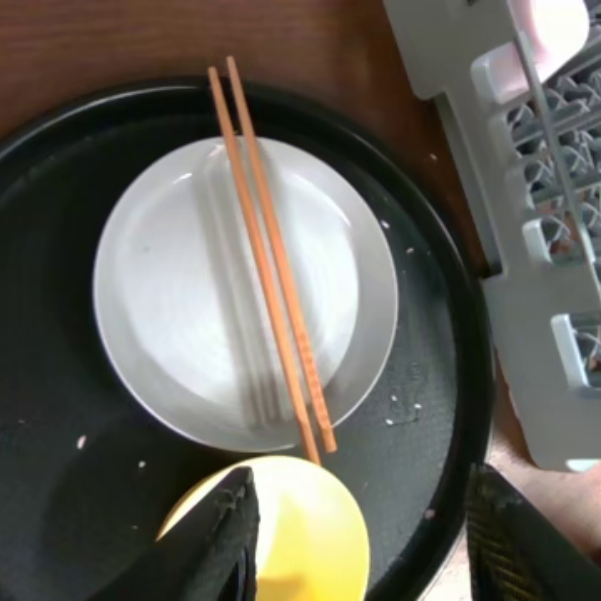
1. Tell me whether the jaws would still fall short of the yellow bowl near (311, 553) once pushed 0.08 meters along their axis.
yes
2. To line the hand up with the yellow bowl, how far left or right, and how far up or down?
0.03 meters to the left, then 0.21 meters down
